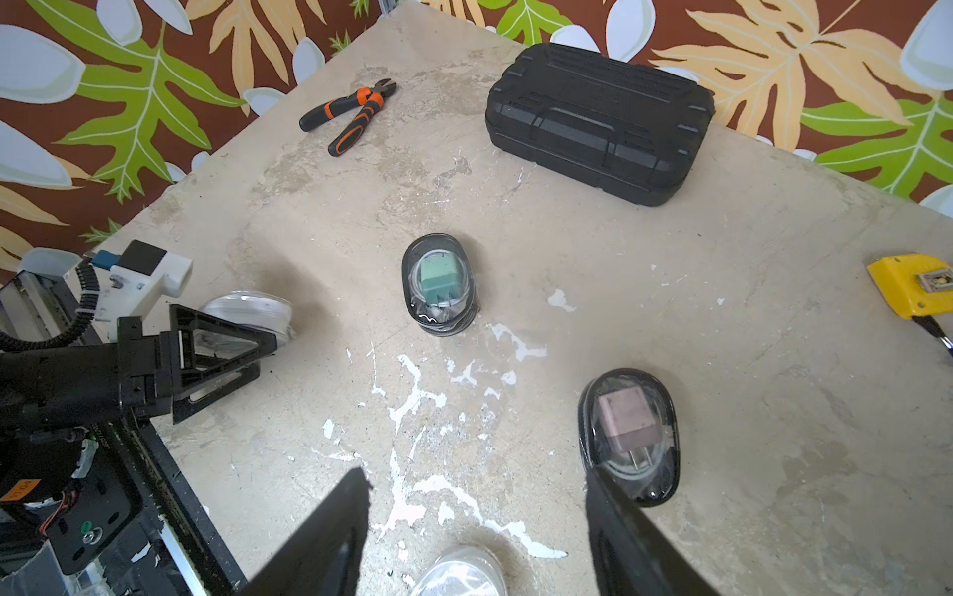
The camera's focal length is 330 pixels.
Q1. Relative to my fingertips, how far to the side is the pink plug near (626,437) in cm? Tell me briefly.
A1. From here, 12.7 cm right.

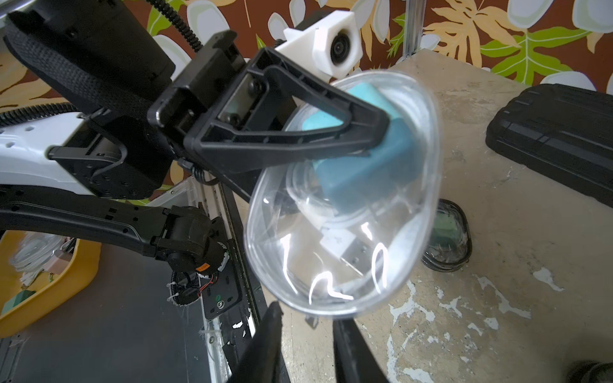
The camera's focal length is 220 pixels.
Q2. Relative to my fingertips, how far to the side is the teal plug near (374,169) in cm? Tell me briefly.
A2. From here, 2.5 cm right.

